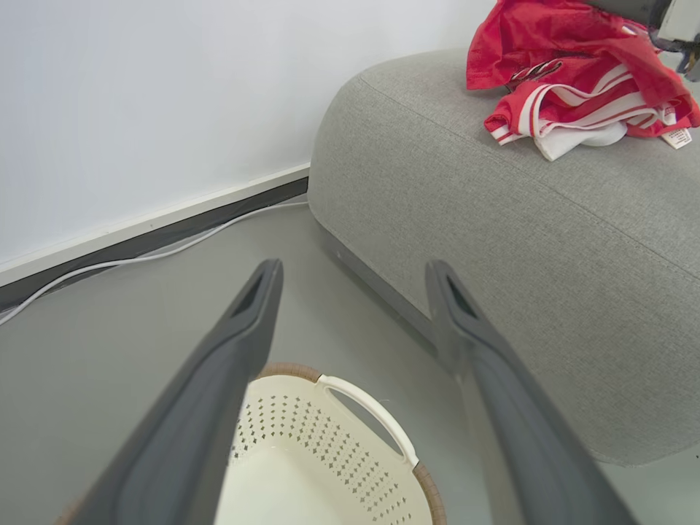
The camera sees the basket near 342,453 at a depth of 354 mm.
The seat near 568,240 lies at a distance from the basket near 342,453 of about 288 mm.
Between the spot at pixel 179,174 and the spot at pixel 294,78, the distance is 230 mm.
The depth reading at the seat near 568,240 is 306 mm.
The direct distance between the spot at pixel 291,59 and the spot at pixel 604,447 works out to 606 mm.
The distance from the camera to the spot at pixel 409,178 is 381 mm.
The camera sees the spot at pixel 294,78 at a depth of 540 mm.
